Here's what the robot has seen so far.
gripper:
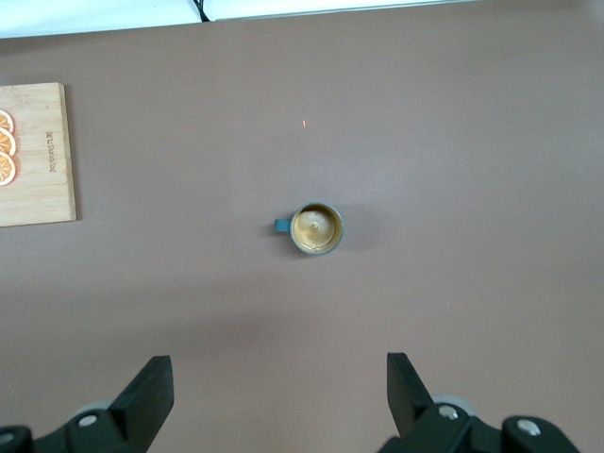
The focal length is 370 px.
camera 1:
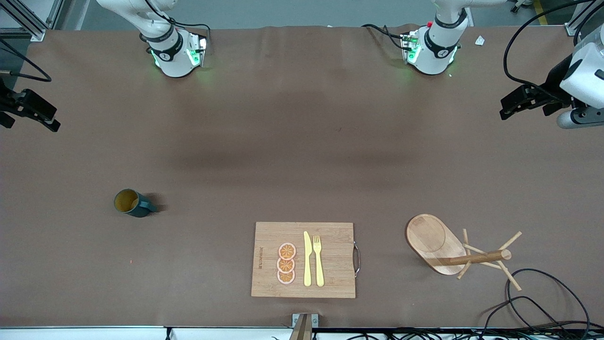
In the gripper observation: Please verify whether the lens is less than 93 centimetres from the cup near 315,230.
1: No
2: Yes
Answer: 2
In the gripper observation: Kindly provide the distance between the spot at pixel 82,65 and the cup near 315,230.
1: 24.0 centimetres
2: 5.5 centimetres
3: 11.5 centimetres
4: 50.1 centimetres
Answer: 4
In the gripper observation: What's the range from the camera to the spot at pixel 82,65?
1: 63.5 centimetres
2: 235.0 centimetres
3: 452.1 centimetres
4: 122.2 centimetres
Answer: 1
